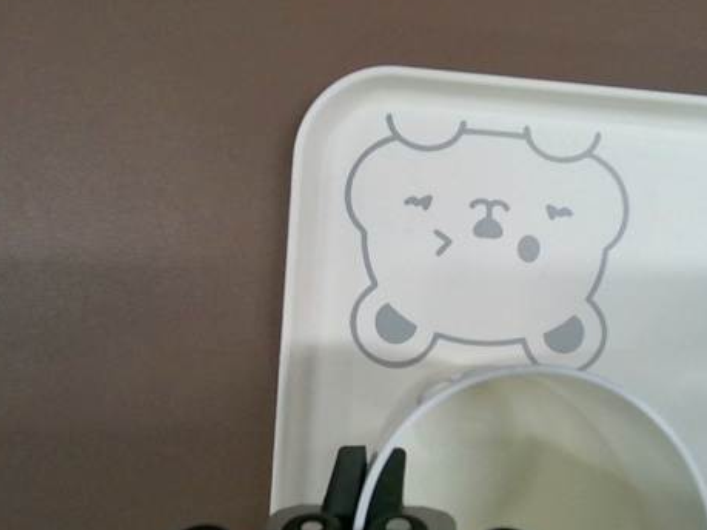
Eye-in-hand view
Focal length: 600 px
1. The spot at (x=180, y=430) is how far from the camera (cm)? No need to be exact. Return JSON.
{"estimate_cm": 22}
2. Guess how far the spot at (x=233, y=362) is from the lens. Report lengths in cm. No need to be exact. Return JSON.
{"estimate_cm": 22}
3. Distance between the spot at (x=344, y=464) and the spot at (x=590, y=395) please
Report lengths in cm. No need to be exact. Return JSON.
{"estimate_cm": 7}
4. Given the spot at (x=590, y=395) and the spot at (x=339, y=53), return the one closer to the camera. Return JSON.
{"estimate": "spot at (x=590, y=395)"}
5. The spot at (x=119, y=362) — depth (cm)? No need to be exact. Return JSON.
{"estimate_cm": 22}
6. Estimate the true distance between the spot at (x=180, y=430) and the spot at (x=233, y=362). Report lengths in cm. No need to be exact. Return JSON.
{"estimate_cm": 3}
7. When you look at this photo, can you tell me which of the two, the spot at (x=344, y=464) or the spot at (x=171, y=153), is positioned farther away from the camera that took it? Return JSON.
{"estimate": "spot at (x=171, y=153)"}
